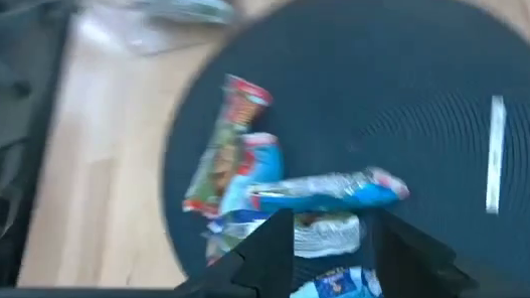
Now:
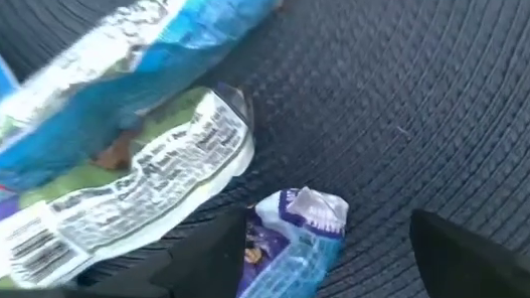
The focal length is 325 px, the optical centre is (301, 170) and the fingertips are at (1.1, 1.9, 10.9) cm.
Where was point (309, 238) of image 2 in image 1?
[365, 292]
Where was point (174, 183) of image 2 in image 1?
[323, 241]
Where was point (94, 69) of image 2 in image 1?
[325, 191]
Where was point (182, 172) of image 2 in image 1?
[328, 240]
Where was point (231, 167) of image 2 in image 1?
[347, 246]
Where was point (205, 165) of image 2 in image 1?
[338, 241]
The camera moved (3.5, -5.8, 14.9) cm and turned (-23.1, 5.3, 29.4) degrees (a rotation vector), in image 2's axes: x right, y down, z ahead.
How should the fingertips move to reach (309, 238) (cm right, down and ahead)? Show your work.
Same point in image 1: (365, 292)
Lens distortion: small
With the camera's turn undone = (365, 292) rotated by (23.1, -5.3, -29.4) degrees = (349, 124)
Shift in y = 124 - 238 = -114 px
Pixels from centre = 124 - 170 = -46 px
Depth = (focal length * move down - pixels from centre * move ahead) / shift = (325 * (-5.8) - (-46) * 14.9) / (-114) = (-1885 - (-685.4)) / (-114) = -1199.6 / (-114) = 10.5 cm
Right of the camera = (x - centre x) * depth / focal length = (309 - 301) * 10.5 / 325 = 0.3 cm
Down from the camera = (y - centre y) * depth / focal length = (238 - 170) * 10.5 / 325 = 2.2 cm
Offset = (right, down, depth) - fingertips = (0.3, 2.2, 10.5) - (1.1, 1.9, 10.9) = (-0.8, 0.3, -0.4) cm
Between the fingers? yes
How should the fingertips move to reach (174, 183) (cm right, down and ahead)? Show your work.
Same point in image 1: (323, 241)
Lens distortion: small
With the camera's turn undone = (323, 241) rotated by (23.1, -5.3, -29.4) degrees = (292, 101)
Shift in x = 292 - 174 = 118 px
Pixels from centre = 292 - 301 = -9 px
Depth = (focal length * move right - pixels from centre * move ahead) / shift = (325 * 3.5 - (-9) * 14.9) / 118 = (1137.5 - (-134.1)) / 118 = 1271.6 / 118 = 10.8 cm
Right of the camera = (x - centre x) * depth / focal length = (174 - 301) * 10.8 / 325 = -4.2 cm
Down from the camera = (y - centre y) * depth / focal length = (183 - 170) * 10.8 / 325 = 0.4 cm
Offset = (right, down, depth) - fingertips = (-4.2, 0.4, 10.8) - (1.1, 1.9, 10.9) = (-5.3, -1.5, -0.1) cm
Between the fingers? no
